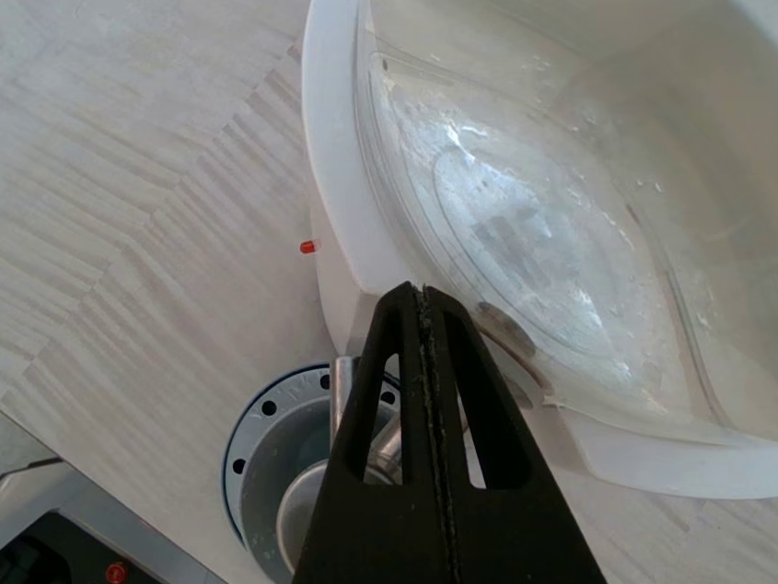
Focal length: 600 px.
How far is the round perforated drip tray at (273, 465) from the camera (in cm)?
31.4
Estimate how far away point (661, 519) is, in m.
0.370
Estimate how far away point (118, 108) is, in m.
0.393
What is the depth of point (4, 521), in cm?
85.7
